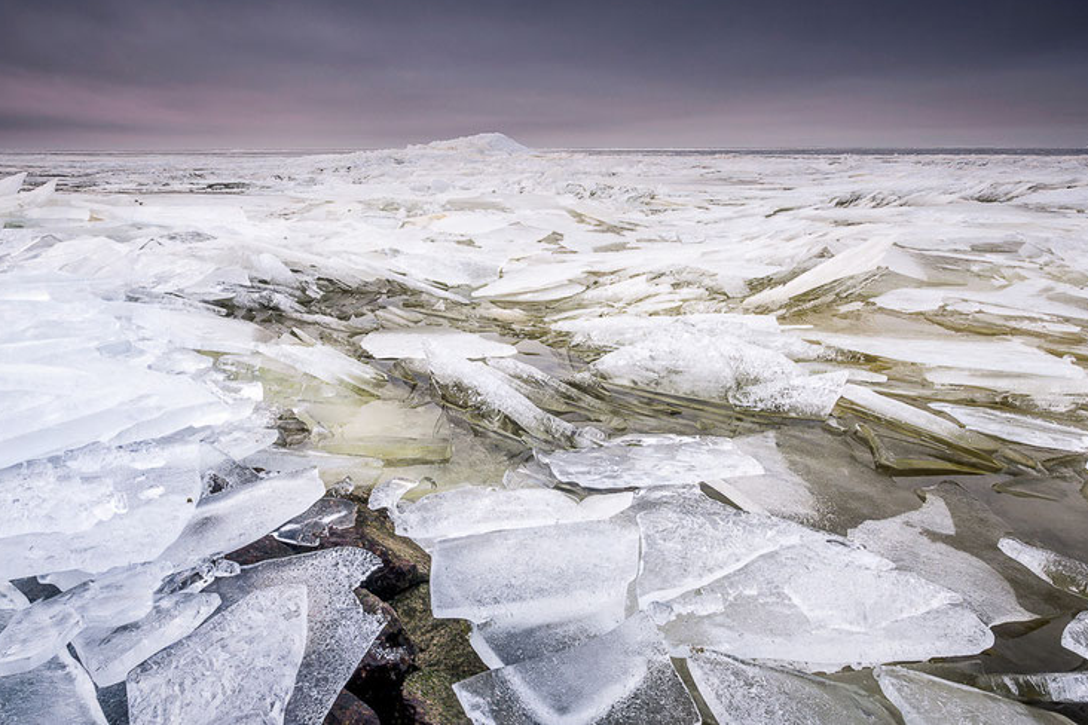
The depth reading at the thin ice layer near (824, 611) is 1.60 meters.
